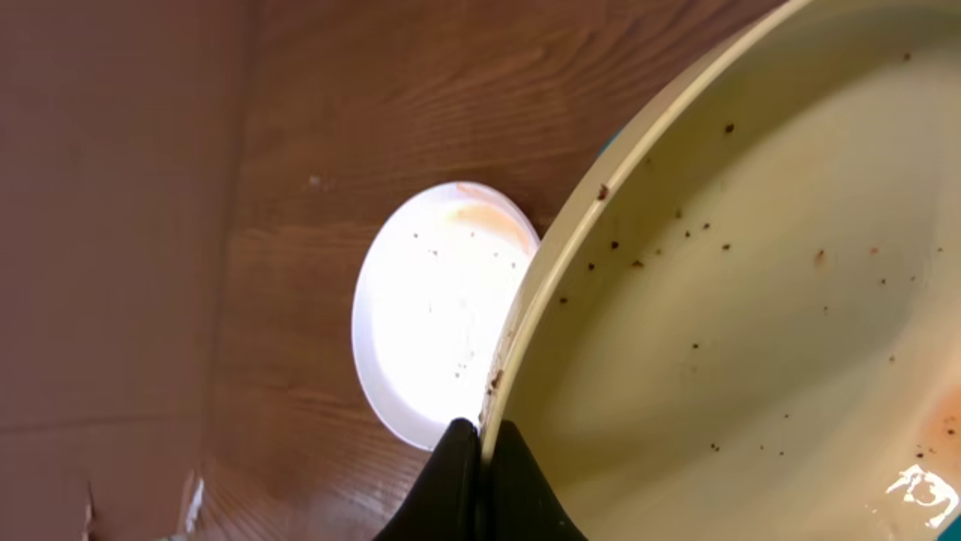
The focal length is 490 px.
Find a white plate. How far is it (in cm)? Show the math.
Location: (452, 250)
Endpoints: (389, 429), (475, 183)
Span in pixels = sqrt((475 - 389)^2 + (429 - 183)^2) = 261 px
Physical span ≈ 19.0 cm
Distance = focal length * physical span / span in pixels = 490 * 19.0 / 261 = 35.7 cm
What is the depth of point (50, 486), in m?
0.528
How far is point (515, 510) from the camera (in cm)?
6.1
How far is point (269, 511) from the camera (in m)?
0.508
